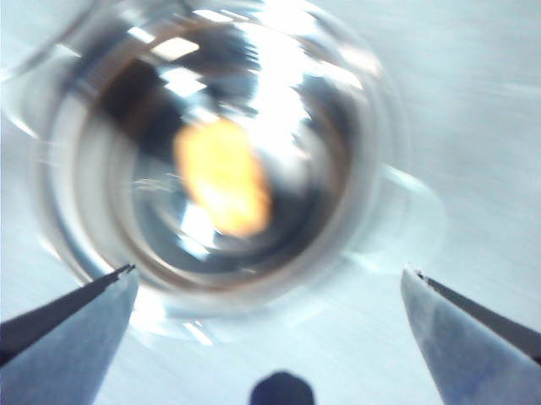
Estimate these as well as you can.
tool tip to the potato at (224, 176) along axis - 15 cm
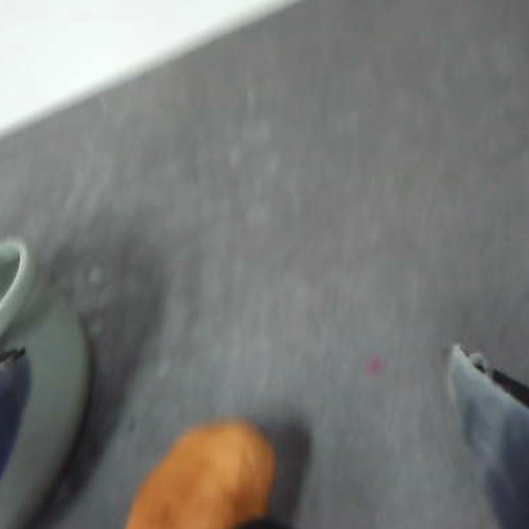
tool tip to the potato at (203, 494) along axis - 10 cm
